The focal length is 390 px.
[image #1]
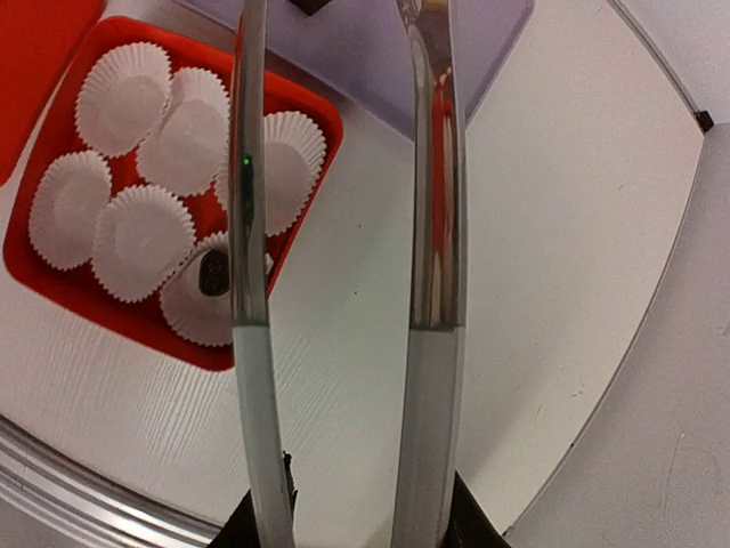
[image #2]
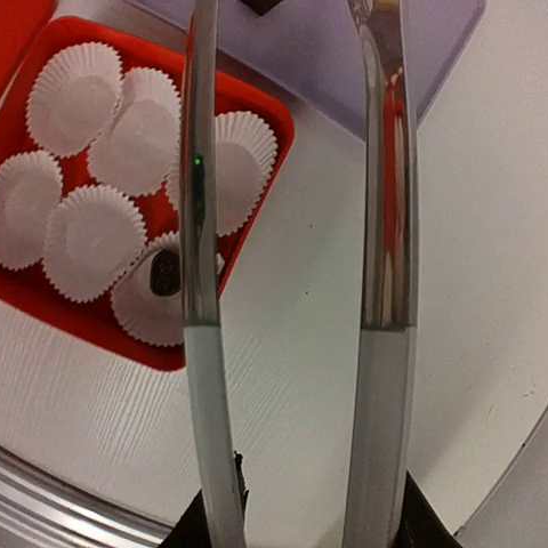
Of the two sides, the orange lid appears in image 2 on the left.
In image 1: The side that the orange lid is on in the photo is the left.
